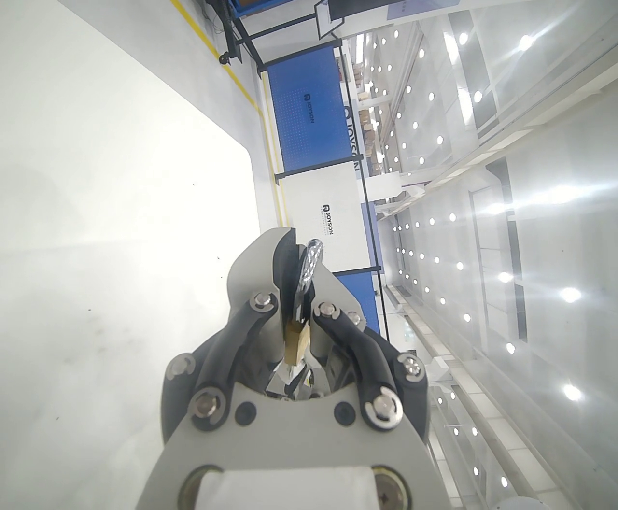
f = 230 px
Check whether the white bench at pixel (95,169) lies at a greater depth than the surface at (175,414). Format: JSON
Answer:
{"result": true}
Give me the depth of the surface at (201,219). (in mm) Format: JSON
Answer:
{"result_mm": 390}
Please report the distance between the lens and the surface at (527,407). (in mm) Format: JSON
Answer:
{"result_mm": 3570}
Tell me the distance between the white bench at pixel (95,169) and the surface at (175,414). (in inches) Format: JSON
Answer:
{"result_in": 10.6}
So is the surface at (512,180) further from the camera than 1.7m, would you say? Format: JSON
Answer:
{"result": true}
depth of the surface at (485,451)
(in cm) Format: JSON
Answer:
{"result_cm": 401.6}
